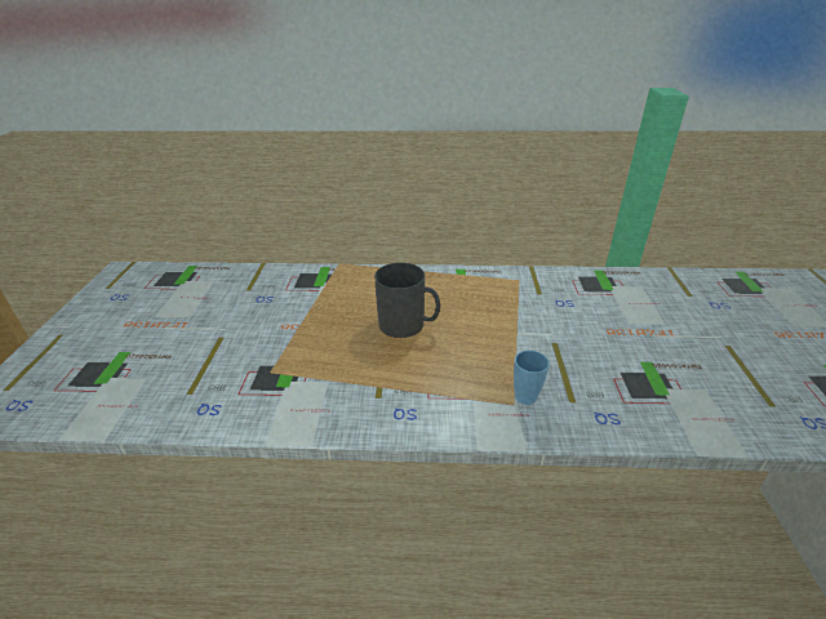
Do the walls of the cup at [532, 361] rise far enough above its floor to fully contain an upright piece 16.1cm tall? nope
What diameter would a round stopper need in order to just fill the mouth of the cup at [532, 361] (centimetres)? 5.1
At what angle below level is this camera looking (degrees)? 35
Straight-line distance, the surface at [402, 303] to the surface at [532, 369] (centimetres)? 26.5
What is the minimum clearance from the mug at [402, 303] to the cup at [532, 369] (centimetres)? 19.8
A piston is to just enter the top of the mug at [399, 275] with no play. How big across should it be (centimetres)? 9.3
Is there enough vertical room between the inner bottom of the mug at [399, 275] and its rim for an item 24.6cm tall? nope
